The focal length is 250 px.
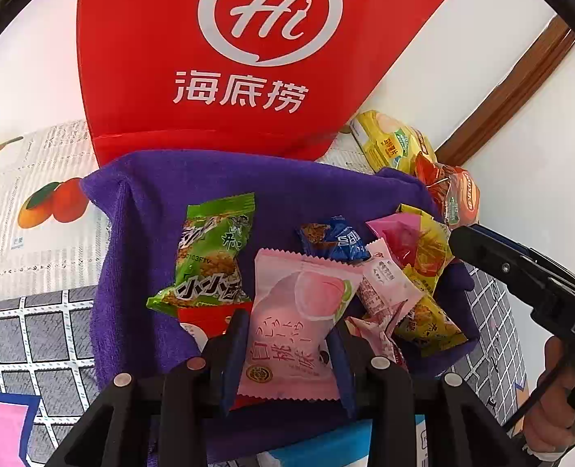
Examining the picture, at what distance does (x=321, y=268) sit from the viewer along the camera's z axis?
11.5 cm

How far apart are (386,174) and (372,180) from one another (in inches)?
1.78

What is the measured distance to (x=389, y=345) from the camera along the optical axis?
0.445 feet

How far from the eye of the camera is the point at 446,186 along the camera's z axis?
0.947ft

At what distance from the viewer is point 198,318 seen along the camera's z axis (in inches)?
5.01

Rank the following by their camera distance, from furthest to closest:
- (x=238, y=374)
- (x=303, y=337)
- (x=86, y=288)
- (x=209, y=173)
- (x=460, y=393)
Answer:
(x=209, y=173) > (x=86, y=288) > (x=303, y=337) > (x=238, y=374) > (x=460, y=393)

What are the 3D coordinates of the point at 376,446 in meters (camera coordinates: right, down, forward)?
(0.023, 0.053, 0.043)

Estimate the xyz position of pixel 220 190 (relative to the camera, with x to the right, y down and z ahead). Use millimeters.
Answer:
(-53, -35, 195)

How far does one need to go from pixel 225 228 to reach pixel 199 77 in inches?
3.99

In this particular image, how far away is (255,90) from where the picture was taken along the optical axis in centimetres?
15.6

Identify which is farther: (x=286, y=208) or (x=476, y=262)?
(x=286, y=208)

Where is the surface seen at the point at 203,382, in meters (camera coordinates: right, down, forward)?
(-0.027, 0.048, 0.067)

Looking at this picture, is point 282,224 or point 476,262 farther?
point 282,224

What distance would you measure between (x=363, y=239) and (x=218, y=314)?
6.35 inches

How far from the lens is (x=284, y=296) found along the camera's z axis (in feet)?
0.366

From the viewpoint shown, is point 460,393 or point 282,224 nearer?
point 460,393

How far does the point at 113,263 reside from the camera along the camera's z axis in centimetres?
11.8

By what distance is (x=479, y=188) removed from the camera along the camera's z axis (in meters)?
0.496

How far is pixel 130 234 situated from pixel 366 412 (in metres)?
0.158

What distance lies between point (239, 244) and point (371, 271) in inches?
4.59

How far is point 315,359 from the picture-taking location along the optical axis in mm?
104

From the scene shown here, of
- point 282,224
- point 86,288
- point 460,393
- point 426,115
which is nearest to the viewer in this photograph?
point 460,393

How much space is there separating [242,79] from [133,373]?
19.0 cm
